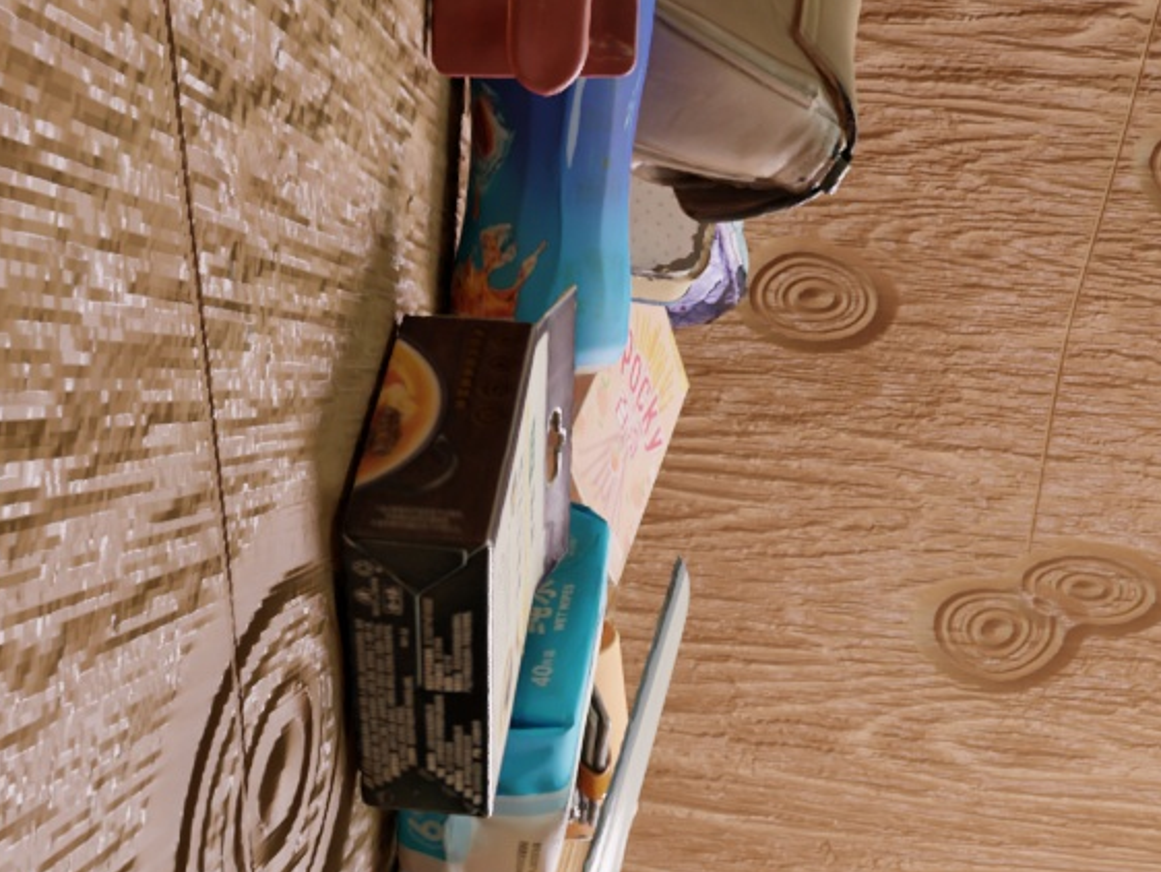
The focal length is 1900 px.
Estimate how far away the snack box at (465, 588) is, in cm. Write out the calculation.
Edges: (459, 315), (442, 814)
Real span ~ 15.2 cm
Span in the image = sqrt((459 - 442)**2 + (814 - 315)**2) = 499 px
Depth = focal length * real span / span in the image = 1900 * 15.2 / 499 = 57.9 cm
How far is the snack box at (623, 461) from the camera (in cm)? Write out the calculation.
Edges: (636, 303), (613, 583)
Real span ~ 13.5 cm
Span in the image = sqrt((636 - 613)**2 + (583 - 303)**2) = 281 px
Depth = focal length * real span / span in the image = 1900 * 13.5 / 281 = 91.3 cm
